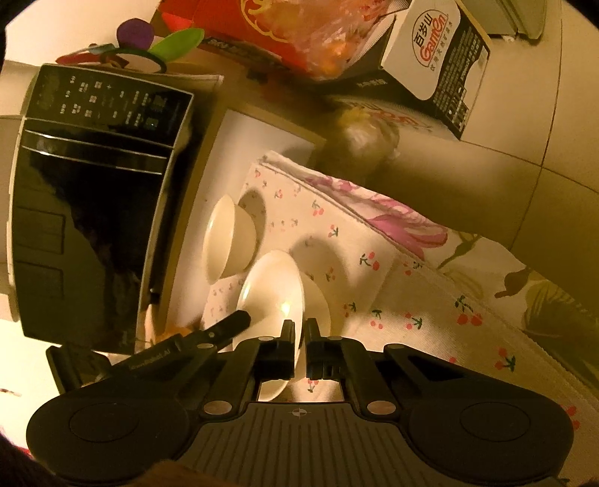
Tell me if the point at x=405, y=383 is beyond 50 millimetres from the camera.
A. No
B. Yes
B.
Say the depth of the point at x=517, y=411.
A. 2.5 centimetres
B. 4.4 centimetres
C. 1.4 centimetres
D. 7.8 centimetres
B.
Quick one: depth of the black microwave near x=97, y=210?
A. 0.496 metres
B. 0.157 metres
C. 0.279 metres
C.
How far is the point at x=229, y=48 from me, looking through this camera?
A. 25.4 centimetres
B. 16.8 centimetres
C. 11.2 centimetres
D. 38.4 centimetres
D.
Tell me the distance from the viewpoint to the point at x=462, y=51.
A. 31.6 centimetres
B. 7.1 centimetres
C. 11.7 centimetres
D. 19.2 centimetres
A.
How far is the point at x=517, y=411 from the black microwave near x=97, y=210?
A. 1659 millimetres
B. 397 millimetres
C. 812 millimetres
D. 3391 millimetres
B.
